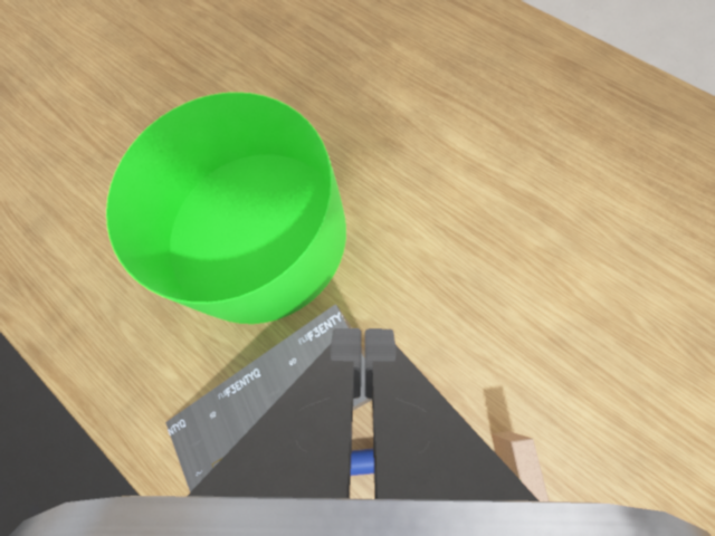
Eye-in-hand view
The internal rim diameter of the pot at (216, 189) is 0.19m.
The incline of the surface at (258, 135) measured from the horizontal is 89 degrees.
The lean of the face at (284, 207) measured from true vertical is 90 degrees.
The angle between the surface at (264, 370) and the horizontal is 22 degrees.
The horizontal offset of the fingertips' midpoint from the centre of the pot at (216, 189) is 0.20m.
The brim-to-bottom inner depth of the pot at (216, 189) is 0.10m.
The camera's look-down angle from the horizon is 72 degrees.
